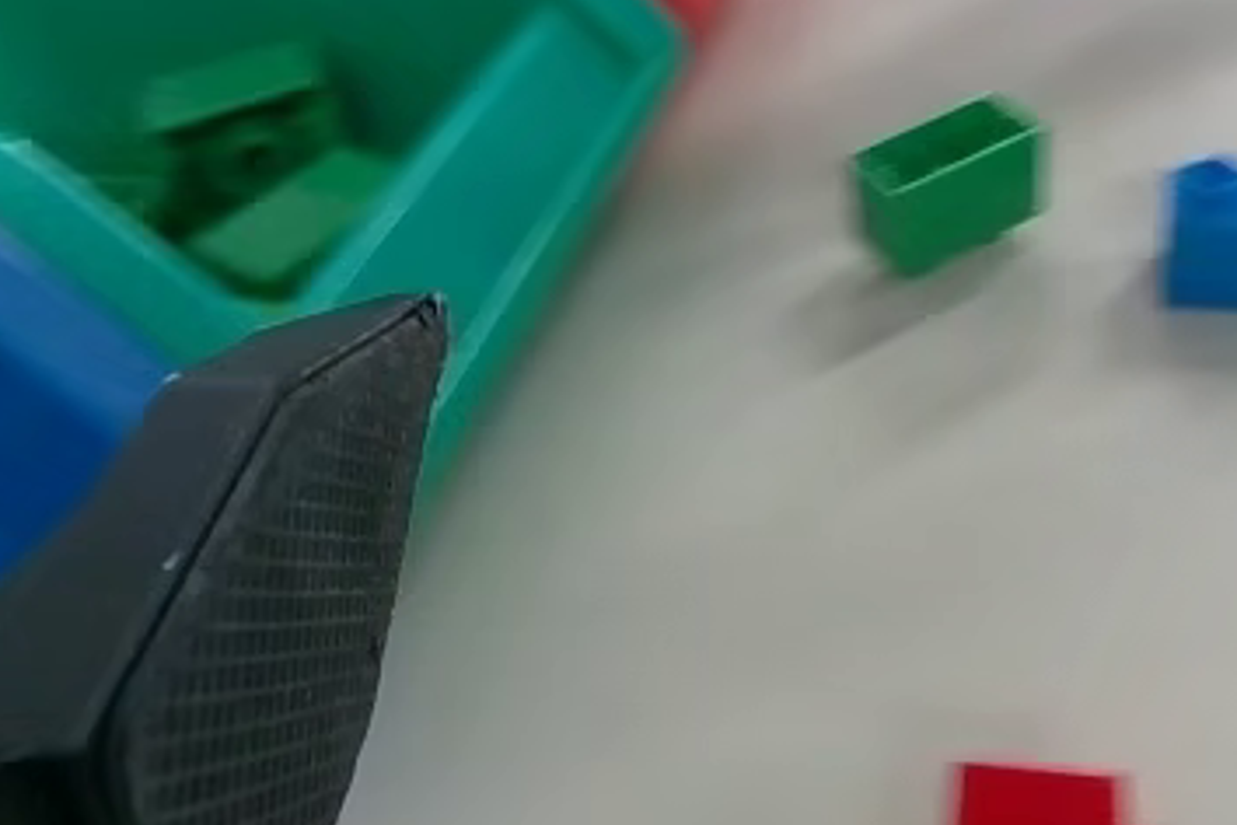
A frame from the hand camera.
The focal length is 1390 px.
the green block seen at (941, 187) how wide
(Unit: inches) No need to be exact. 1 inch
